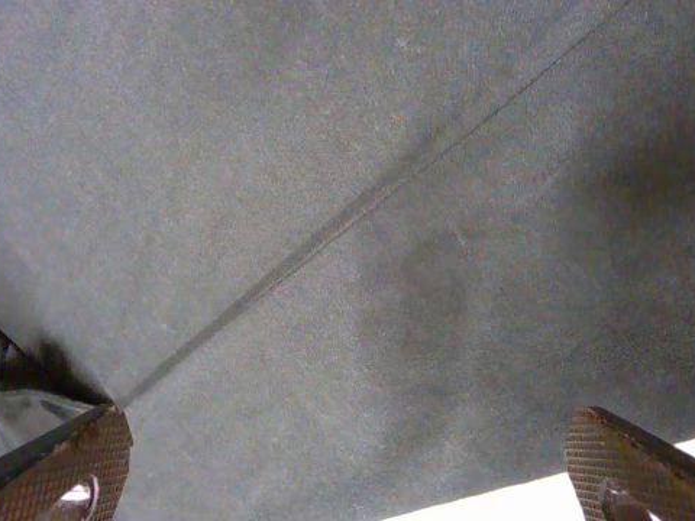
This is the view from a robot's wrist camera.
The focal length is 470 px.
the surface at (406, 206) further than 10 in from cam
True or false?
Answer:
False.
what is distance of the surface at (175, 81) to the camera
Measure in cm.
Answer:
19.7 cm, roughly.
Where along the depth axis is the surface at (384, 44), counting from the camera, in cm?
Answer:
The surface at (384, 44) sits about 15.3 cm away.
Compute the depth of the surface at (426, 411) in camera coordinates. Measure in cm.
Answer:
Approximately 18.8 cm.
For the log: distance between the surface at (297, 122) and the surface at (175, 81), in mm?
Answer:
62 mm
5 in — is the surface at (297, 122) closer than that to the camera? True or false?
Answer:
False.
